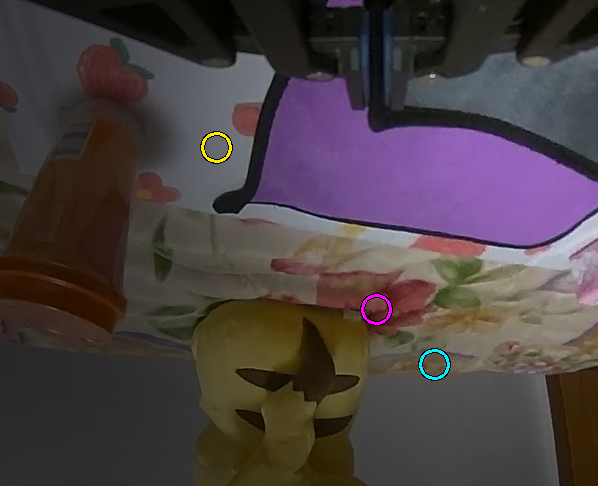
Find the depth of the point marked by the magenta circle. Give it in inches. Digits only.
23.5

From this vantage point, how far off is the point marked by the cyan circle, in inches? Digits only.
36.0

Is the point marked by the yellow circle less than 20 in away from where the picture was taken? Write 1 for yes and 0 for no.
1

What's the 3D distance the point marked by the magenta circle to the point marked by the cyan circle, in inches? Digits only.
15.6

